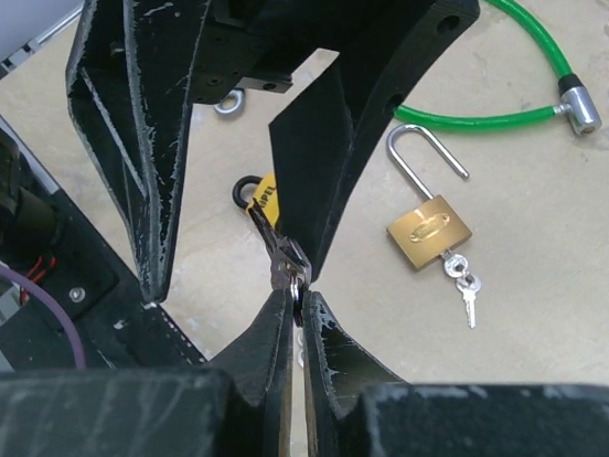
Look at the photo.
<question>i need the depth for the point at (333, 2)
A rough figure will do. Answer in a sentence.</question>
<answer>The distance from the camera to the point at (333, 2) is 6 inches.</answer>
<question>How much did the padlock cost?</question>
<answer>I can't tell from the photo.</answer>
<question>I'd like the distance from the camera to the brass padlock at (428, 232). A rough figure will do. Answer in a sentence.</question>
<answer>The z-distance from the camera to the brass padlock at (428, 232) is 16 inches.</answer>
<question>Depth estimate for the point at (247, 367), please. A rough figure will do. Answer in a sentence.</question>
<answer>In camera coordinates, the point at (247, 367) has a depth of 3 inches.</answer>
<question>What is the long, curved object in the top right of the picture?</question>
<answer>It is a green cable with a silver metal end, which looks like a bike lock.</answer>
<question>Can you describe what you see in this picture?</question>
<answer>Black gripper parts reach over a pale, speckled surface where an open brass padlock with keys, a green cable with a metal end, and a yellow tag are lying.</answer>
<question>How far is the point at (169, 252) from where the picture was taken? A rough figure will do. Answer in a sentence.</question>
<answer>The point at (169, 252) is at a depth of 6 inches.</answer>
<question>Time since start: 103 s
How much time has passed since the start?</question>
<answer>103 s</answer>
